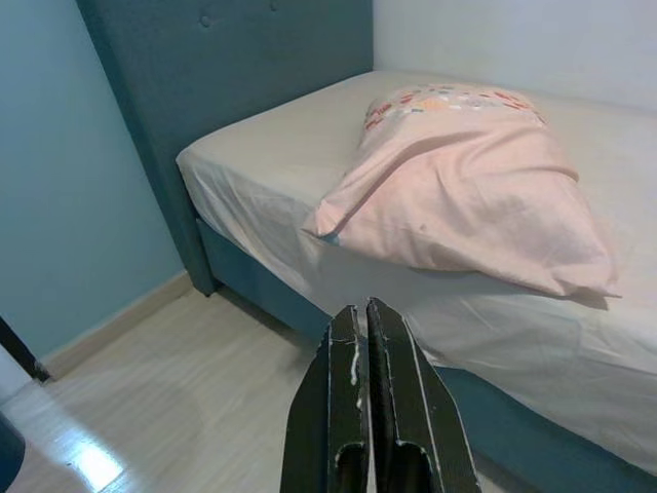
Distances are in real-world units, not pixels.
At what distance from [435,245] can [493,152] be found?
153 millimetres

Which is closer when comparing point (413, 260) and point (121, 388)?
point (413, 260)

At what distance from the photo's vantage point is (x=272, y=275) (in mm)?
891

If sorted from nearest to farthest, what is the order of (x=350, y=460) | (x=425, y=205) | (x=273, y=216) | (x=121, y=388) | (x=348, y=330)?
(x=350, y=460) → (x=348, y=330) → (x=425, y=205) → (x=273, y=216) → (x=121, y=388)

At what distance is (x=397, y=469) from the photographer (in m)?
0.068

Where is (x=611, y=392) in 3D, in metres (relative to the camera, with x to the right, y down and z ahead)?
(0.323, 0.170, 0.488)

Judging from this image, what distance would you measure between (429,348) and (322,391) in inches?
24.11

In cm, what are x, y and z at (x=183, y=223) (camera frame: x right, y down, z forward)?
(-37.1, -5.7, 103.9)

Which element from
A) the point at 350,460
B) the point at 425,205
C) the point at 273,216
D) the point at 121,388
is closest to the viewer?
the point at 350,460

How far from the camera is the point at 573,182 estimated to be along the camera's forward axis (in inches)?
22.35

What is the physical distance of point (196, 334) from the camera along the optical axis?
1.083m

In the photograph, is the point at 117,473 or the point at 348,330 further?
the point at 117,473

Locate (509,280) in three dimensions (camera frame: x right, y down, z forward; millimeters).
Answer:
(217, 42, 516)

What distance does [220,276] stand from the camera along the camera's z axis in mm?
1101

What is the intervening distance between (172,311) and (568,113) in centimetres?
113.3

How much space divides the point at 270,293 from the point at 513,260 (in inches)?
22.42

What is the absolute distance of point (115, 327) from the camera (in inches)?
42.16

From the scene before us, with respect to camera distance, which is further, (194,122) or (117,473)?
(194,122)

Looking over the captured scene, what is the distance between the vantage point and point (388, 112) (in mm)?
772

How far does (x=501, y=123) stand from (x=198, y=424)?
81.6 centimetres

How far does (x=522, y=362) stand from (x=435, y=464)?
552 millimetres

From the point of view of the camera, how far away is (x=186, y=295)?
3.949ft

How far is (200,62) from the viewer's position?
36.77 inches
